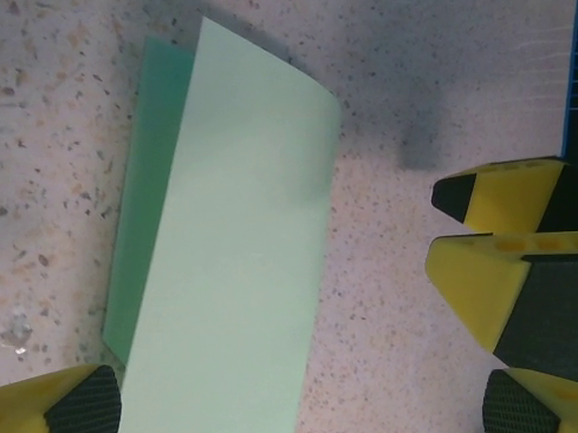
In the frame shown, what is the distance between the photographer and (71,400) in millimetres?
75

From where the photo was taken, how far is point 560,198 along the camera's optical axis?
23.1 cm

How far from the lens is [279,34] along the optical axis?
7.30 inches

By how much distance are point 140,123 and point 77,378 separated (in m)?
0.09

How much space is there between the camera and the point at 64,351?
0.442 ft

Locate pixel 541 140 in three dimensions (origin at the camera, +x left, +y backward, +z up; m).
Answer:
(-0.285, -0.513, 0.085)

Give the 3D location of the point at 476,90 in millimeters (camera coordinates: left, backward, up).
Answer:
(-144, -349, 97)

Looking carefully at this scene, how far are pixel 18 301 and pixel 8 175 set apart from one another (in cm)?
3.4

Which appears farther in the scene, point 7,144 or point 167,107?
point 167,107

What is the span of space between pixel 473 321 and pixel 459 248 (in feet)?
0.08

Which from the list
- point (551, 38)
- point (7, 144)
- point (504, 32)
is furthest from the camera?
point (551, 38)

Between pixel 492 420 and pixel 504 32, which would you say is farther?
pixel 504 32

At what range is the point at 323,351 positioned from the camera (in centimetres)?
23.5

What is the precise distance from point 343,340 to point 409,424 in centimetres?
12.9

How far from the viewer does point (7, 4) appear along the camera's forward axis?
0.373 feet

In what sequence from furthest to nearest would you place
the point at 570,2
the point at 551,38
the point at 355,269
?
1. the point at 570,2
2. the point at 551,38
3. the point at 355,269

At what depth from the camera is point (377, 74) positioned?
243 mm

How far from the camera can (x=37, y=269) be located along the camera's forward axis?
12.6 centimetres

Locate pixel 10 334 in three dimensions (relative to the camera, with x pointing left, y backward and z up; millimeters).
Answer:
(75, -123, -32)

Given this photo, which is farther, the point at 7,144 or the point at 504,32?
the point at 504,32

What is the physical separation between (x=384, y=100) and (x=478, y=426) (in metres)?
0.38

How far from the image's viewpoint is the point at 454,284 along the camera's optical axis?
0.533 feet

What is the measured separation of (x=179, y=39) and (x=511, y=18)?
34.6cm
